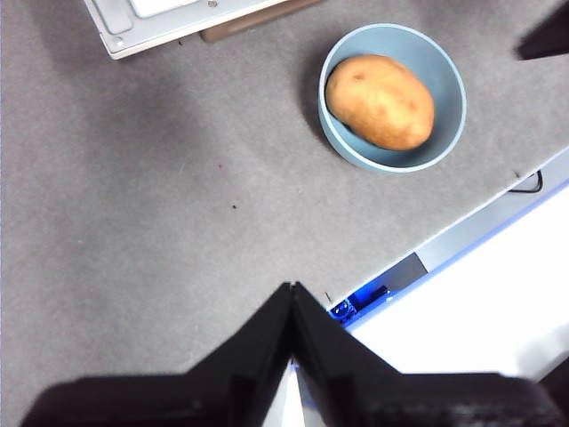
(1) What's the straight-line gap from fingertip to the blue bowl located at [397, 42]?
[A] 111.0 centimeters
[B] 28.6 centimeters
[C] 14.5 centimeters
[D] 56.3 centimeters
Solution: [B]
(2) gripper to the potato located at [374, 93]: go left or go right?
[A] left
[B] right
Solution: [B]
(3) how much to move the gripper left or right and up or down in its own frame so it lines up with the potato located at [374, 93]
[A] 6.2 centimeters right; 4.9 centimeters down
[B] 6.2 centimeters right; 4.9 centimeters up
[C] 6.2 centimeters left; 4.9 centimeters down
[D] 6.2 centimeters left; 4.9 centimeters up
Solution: [B]
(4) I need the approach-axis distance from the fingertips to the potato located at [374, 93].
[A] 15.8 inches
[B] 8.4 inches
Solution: [B]
